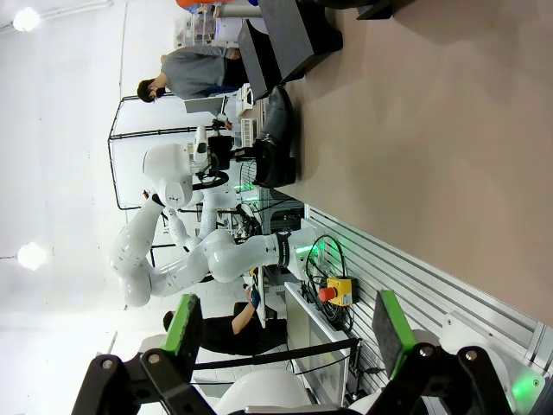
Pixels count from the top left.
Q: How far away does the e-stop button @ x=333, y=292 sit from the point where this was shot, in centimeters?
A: 84.3 centimeters
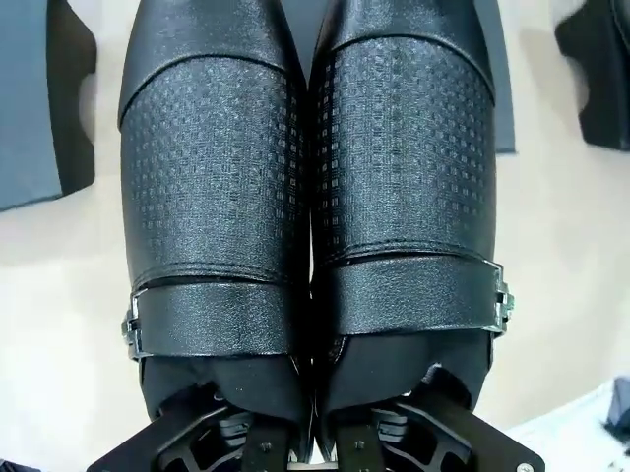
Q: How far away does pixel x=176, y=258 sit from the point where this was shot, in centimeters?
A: 9.4 centimeters
